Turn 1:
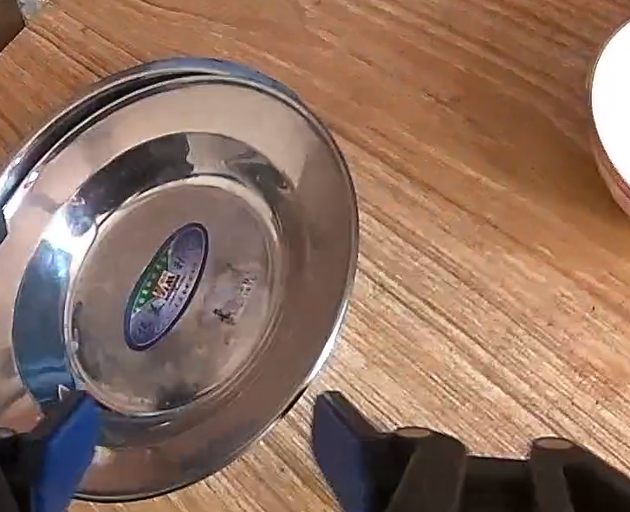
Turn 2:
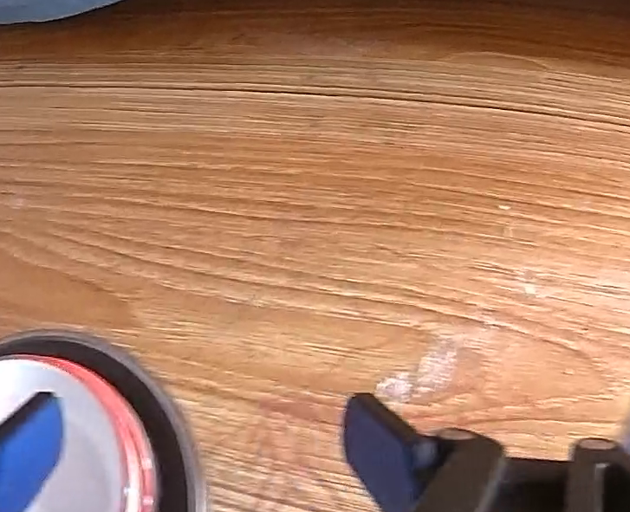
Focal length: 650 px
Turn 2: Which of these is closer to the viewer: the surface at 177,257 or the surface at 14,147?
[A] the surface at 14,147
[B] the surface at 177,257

B

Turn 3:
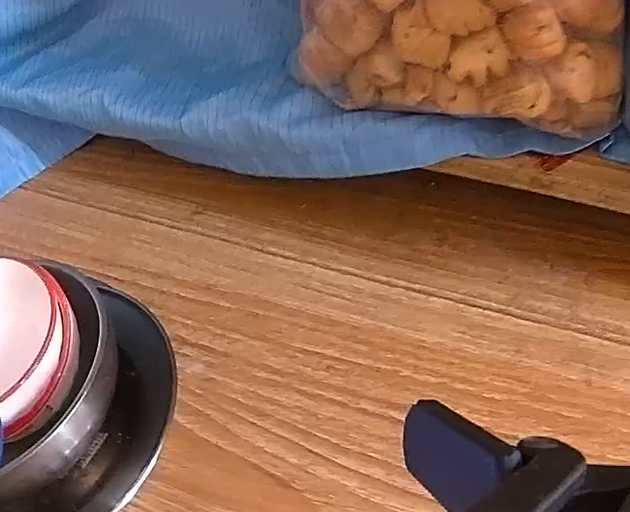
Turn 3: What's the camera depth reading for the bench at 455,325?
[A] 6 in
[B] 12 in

B

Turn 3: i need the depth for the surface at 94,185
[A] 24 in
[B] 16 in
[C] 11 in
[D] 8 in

B

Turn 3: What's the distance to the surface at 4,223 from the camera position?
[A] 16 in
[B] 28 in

A

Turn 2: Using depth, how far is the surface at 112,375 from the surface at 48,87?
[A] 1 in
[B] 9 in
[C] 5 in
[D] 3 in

B

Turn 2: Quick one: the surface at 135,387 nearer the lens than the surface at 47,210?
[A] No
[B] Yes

B

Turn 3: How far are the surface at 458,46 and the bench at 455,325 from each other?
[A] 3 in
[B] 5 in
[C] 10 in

B

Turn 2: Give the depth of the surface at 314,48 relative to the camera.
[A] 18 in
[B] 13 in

B

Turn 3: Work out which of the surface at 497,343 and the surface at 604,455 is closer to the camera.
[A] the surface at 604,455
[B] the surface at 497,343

A

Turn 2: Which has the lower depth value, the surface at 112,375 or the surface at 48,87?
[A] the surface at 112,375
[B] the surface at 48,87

A

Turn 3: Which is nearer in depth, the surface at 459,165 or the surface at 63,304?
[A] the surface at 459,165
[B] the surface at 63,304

B

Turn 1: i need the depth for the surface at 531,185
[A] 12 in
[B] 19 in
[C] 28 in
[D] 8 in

D

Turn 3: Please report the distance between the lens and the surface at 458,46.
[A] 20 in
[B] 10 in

B

